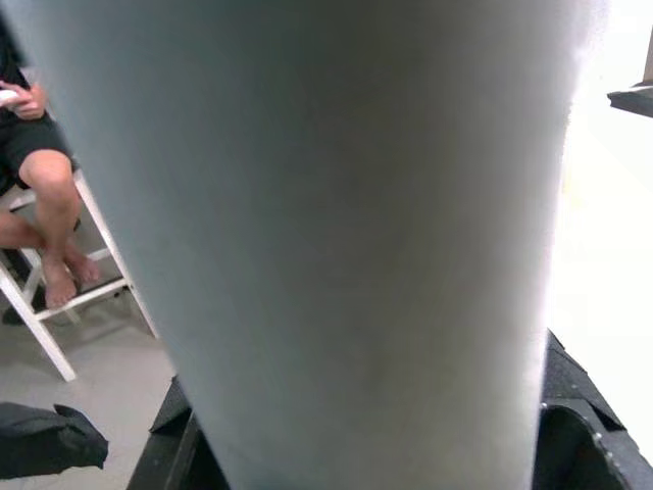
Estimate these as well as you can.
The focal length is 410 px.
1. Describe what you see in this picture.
A smooth grey surface fills most of the view, with black gripper parts at the bottom and a barefoot person sitting on a white-framed seat at the left.
2. Work out how far the leg at [357, 235] is from the camera's viewpoint.
Approximately 0.042 m
3. Report the depth value at the spot at [218, 213].
Approximately 0.044 m
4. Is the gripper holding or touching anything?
A large, smooth grey object sits between the black gripper parts, but it's not clear whether they are touching it.
5. From the camera, how far is the spot at [181, 221]?
Approximately 0.046 m
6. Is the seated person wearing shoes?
No, their feet are bare.
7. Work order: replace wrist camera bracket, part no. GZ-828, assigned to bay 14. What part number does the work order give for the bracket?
The part number is GZ-828.
